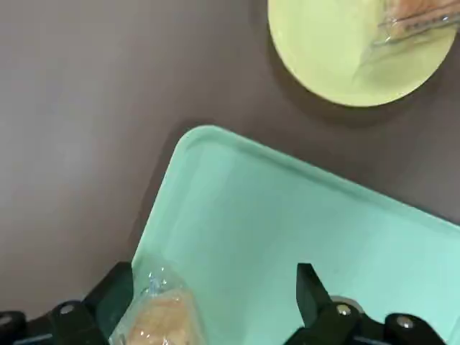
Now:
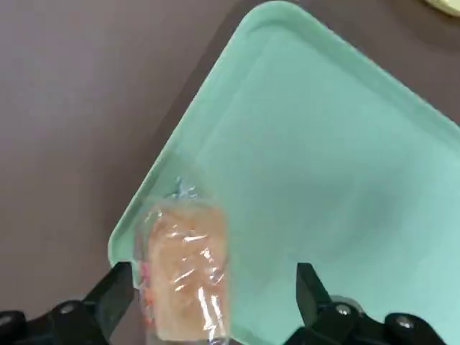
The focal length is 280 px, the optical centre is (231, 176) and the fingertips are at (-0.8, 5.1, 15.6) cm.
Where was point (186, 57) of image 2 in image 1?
[140, 178]
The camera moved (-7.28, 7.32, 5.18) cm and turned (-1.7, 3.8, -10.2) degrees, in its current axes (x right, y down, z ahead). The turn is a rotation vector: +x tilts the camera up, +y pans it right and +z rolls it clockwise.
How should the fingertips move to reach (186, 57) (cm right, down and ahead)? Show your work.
In image 1: (140, 178)
Lens distortion: small
Corrected for the turn = (140, 178) rotated by (1.7, -3.8, 10.2) degrees = (121, 151)
Disparity in y = 151 - 57 = 94 px
Pixels from centre = 151 - 176 = -25 px
Depth = (focal length * move down - pixels from centre * move ahead) / disparity = (280 * 7.32 - (-25) * 5.18) / 94 = (2049.6 - (-129.5)) / 94 = 2179.1 / 94 = 23.2 cm
Right of the camera = (x - centre x) * depth / focal length = (186 - 231) * 23.2 / 280 = -3.7 cm
Down from the camera = (y - centre y) * depth / focal length = (57 - 176) * 23.2 / 280 = -9.9 cm
Offset = (right, down, depth) - fingertips = (-3.7, -9.9, 23.2) - (-0.8, 5.1, 15.6) = (-2.9, -15.0, 7.6) cm
Between the fingers? no
